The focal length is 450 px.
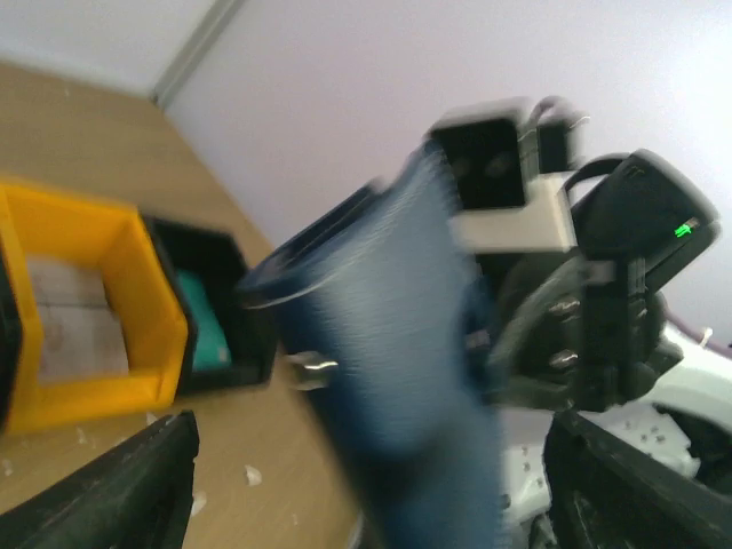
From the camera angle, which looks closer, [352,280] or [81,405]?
[352,280]

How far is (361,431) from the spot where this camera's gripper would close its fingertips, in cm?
0.4

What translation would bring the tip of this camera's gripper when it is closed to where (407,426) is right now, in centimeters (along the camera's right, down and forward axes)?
(0.9, 0.0, 0.9)

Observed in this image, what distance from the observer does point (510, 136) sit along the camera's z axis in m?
0.182

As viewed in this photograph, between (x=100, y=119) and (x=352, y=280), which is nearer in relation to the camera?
(x=352, y=280)

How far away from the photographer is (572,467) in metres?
0.082

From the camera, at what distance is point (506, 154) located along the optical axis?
0.610 feet

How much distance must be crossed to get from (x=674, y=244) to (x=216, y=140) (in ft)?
2.490

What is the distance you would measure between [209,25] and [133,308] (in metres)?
0.589

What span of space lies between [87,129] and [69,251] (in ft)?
0.879

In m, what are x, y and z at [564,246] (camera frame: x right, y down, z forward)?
(0.087, -0.014, 0.195)

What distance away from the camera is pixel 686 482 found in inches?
2.46

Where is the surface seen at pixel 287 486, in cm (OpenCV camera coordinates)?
(-7.8, 21.1, 45.5)

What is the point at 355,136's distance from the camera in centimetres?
73.4

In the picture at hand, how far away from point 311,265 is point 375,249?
1.6 cm

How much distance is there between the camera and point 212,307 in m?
0.525

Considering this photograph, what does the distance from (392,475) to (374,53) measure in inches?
28.39

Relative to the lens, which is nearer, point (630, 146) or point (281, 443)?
point (281, 443)

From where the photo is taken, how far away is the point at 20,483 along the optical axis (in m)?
0.291

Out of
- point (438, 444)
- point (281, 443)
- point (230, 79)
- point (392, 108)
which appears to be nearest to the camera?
point (438, 444)

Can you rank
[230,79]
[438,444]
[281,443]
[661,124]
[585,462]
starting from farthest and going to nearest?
1. [230,79]
2. [661,124]
3. [281,443]
4. [438,444]
5. [585,462]

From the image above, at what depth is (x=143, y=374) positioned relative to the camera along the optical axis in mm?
362

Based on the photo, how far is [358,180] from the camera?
74.4cm

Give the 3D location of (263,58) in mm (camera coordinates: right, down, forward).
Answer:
(-172, -377, 762)

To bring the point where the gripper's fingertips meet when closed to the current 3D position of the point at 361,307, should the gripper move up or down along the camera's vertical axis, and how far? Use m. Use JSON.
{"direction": "up", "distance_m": 0.028}

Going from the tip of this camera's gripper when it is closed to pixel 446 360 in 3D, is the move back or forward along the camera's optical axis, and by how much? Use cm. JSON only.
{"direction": "forward", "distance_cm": 2.0}

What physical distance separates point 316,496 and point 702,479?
0.374 meters
